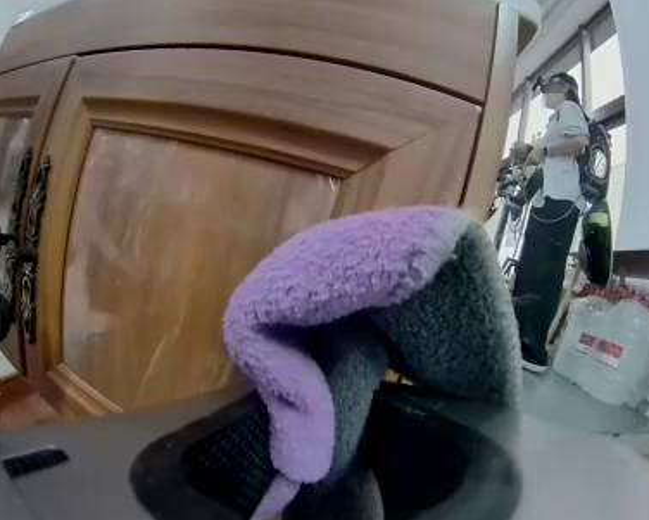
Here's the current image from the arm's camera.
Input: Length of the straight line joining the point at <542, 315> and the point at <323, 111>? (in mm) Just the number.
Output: 1436
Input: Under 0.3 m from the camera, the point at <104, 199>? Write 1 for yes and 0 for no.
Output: 1
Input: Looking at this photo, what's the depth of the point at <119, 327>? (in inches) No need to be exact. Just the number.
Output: 5
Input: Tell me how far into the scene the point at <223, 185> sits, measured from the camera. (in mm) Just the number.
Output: 119
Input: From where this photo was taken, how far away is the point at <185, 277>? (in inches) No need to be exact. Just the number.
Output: 5
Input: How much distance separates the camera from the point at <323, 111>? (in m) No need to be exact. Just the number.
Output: 0.10
